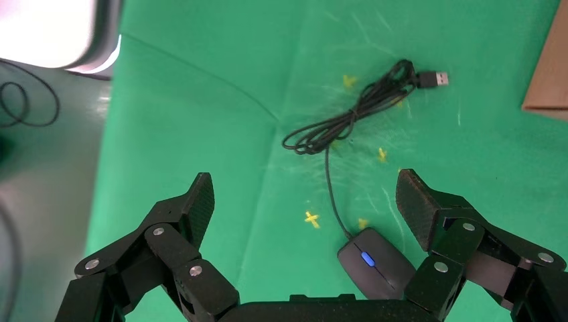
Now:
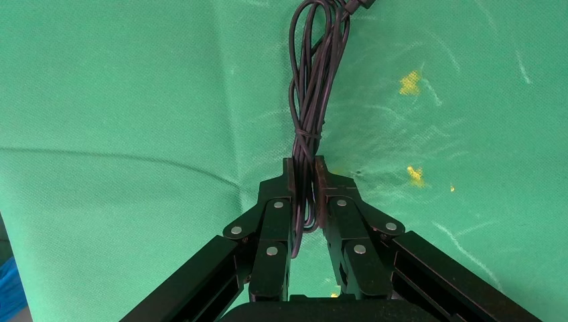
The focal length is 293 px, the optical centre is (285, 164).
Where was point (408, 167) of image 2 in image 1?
[380, 148]
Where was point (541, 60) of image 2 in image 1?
[469, 114]
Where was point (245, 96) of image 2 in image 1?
[304, 68]
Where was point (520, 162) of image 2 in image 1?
[439, 168]
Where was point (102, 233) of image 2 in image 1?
[177, 119]
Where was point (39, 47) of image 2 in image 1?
out of view
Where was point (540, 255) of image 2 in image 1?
hidden
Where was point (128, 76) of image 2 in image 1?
[238, 25]
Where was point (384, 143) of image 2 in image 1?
[372, 128]
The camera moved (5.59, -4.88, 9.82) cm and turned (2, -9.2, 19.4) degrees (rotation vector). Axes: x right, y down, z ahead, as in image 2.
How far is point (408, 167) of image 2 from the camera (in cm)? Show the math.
Match in image 1: (380, 148)
Lens distortion: small
Without the rotation = (380, 148) rotated by (-2, 9.2, -19.4) degrees = (424, 117)
Parallax in y = 117 - 167 = -50 px
Pixels from centre = 117 - 164 = -47 px
Depth = (focal length * move down - pixels from centre * move ahead) / parallax = (293 * (-4.88) - (-47) * 9.82) / (-50) = (-1429.84 - (-461.54)) / (-50) = -968.3 / (-50) = 19.4 cm
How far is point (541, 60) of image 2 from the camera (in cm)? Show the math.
Match in image 1: (469, 114)
Lens distortion: small
Without the rotation = (469, 114) rotated by (-2, 9.2, -19.4) degrees = (509, 46)
Parallax in x = 509 - 541 = -32 px
Pixels from centre = 509 - 285 = 224 px
Depth = (focal length * move right - pixels from centre * move ahead) / parallax = (293 * 5.59 - 224 * 9.82) / (-32) = (1637.87 - 2199.68) / (-32) = -561.81 / (-32) = 17.6 cm
